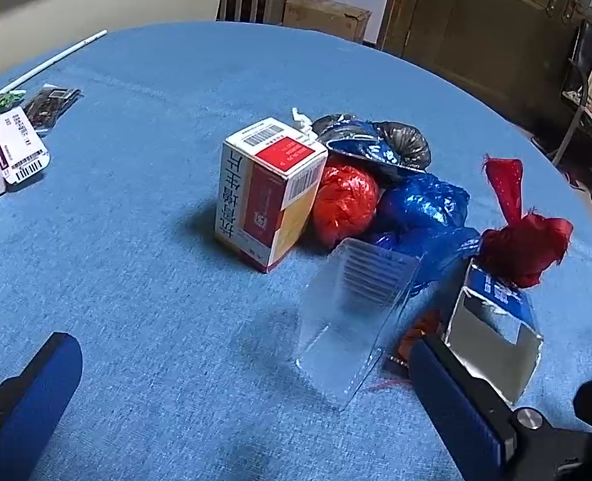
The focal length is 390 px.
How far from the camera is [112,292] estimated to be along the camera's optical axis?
0.713 feet

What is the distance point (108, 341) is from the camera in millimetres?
194

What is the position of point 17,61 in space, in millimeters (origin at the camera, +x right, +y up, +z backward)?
(-404, 268, -415)

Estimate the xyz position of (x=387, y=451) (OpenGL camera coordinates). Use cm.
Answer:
(5.3, -11.5, -18.6)

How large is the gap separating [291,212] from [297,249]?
50 mm

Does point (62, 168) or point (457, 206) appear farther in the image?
point (62, 168)

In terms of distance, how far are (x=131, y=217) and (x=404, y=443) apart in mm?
237

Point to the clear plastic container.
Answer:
[353,314]

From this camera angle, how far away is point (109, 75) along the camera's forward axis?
0.419 m

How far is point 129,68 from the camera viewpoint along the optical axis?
0.441 metres

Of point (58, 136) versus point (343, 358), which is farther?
point (58, 136)

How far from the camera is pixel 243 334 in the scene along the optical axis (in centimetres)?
22.0

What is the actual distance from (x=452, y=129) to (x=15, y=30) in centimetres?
64.6

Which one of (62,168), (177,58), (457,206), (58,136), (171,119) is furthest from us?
(177,58)

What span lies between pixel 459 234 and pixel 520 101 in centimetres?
270.8

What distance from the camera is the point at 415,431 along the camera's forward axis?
19.6 cm

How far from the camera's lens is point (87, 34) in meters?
0.521

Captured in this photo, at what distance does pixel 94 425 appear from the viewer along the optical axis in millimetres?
160
